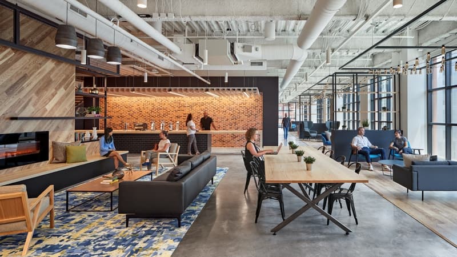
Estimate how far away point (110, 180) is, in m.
5.094
